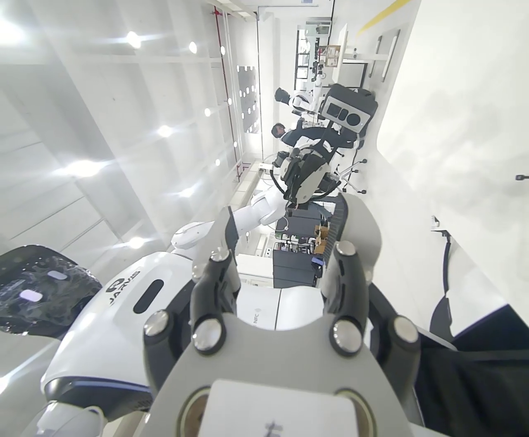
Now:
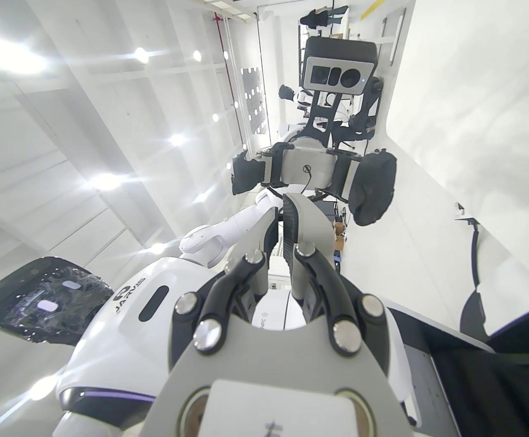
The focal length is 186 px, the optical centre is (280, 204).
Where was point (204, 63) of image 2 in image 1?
[199, 56]
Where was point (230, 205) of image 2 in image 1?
[216, 202]
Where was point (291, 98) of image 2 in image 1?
[286, 102]
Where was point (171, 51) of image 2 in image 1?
[165, 37]
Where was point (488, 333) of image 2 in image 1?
[453, 334]
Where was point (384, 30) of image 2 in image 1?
[379, 47]
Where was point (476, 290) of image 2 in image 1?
[445, 296]
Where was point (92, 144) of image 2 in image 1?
[71, 127]
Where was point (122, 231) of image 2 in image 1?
[97, 222]
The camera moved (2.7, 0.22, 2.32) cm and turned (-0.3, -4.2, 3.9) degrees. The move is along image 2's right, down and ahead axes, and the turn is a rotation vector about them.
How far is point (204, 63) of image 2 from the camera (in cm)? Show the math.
Match in image 1: (199, 56)
Lens distortion: small
Corrected for the turn = (199, 56) rotated by (0.3, 4.2, -3.9) degrees = (205, 64)
Parallax in x = 205 - 204 = 1 px, too small to triangulate
Estimated depth ~ 513.8 cm
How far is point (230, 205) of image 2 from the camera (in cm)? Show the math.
Match in image 1: (216, 202)
Lens distortion: small
Corrected for the turn = (216, 202) rotated by (0.3, 4.2, -3.9) degrees = (231, 205)
Parallax in x = 231 - 230 = 1 px, too small to triangulate
Estimated depth ~ 671.0 cm
